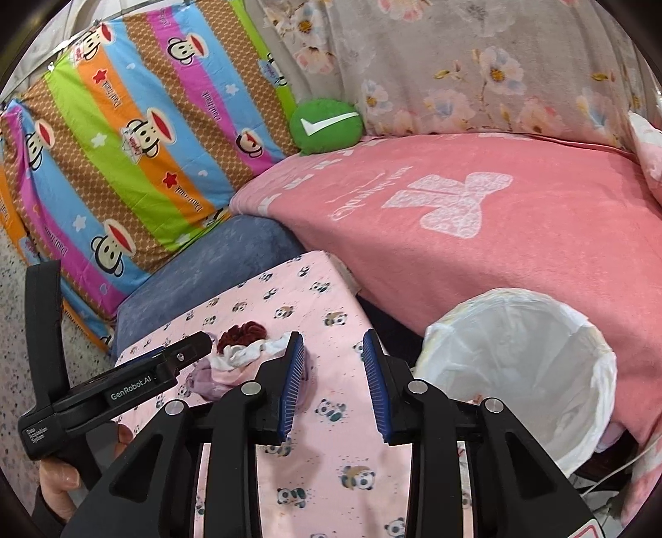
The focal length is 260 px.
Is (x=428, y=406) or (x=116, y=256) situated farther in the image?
(x=116, y=256)

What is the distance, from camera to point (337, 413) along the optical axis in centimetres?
25.8

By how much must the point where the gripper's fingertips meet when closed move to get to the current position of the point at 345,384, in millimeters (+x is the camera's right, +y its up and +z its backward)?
(14, -88, -156)

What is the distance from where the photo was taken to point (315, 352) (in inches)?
13.25

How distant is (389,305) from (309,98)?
112.0 centimetres

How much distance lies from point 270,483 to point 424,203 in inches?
19.49

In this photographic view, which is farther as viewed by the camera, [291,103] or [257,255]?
[291,103]

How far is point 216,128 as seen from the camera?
84.2 centimetres

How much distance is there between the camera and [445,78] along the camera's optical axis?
2.024ft

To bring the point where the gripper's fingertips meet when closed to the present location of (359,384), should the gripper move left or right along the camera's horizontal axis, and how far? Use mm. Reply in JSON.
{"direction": "right", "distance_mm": 30}

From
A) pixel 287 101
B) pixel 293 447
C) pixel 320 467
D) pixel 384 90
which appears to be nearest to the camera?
pixel 320 467

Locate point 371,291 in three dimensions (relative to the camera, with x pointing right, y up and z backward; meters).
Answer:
(0.087, -0.028, -0.565)

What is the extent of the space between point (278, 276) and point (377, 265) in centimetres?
19.8

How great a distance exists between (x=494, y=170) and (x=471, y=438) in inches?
23.41

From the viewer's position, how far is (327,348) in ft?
1.10

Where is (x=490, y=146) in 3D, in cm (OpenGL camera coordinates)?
(46.1, 38.6, -57.3)

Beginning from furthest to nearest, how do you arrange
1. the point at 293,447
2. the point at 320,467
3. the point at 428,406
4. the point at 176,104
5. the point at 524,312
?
1. the point at 176,104
2. the point at 524,312
3. the point at 293,447
4. the point at 320,467
5. the point at 428,406

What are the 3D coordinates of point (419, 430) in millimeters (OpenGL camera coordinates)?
(25, -44, -63)

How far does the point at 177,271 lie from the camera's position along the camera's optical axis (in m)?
0.81

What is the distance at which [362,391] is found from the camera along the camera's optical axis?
270 mm

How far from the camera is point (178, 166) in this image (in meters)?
0.79

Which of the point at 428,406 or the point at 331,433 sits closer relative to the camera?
the point at 428,406

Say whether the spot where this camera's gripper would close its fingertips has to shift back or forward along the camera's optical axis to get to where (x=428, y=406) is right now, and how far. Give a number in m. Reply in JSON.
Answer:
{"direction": "back", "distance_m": 0.062}

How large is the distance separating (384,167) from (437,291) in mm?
447

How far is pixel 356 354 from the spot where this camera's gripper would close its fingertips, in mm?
195

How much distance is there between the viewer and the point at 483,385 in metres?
0.37

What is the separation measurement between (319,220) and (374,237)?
174 millimetres
